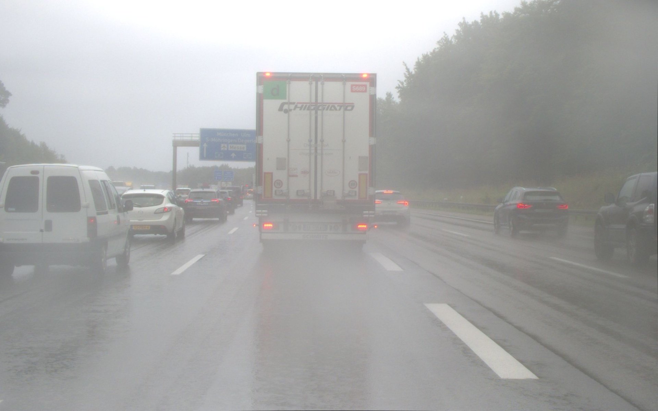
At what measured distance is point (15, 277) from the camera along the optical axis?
1884cm

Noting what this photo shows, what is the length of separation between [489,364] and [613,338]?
2.45m

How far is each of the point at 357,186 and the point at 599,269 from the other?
5517 mm

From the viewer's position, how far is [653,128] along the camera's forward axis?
67.5 meters

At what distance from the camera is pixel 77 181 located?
18896 mm

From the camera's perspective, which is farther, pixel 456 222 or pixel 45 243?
pixel 456 222

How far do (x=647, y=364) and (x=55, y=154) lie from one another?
11.3m

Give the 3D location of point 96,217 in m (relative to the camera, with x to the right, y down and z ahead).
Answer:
(-3.68, 0.26, 18.74)

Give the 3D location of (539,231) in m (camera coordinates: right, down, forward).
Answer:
(6.52, 0.93, 35.91)

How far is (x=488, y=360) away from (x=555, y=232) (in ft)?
87.0

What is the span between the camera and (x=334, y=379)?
25.1m

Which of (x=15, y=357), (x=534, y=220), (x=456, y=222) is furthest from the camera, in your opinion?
(x=534, y=220)

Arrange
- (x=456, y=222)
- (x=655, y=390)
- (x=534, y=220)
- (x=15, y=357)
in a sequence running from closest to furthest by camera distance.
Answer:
(x=655, y=390)
(x=15, y=357)
(x=456, y=222)
(x=534, y=220)

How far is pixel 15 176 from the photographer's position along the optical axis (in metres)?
18.8

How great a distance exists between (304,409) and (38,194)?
8.78 metres

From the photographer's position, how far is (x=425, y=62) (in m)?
25.0

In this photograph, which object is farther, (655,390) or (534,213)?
(534,213)

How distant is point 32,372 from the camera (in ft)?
61.0

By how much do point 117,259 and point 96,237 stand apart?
488 millimetres

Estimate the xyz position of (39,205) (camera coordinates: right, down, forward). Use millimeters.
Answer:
(-4579, 69, 18723)

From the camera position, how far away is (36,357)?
18.6m

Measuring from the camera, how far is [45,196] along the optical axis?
18741mm

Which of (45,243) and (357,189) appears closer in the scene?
(45,243)
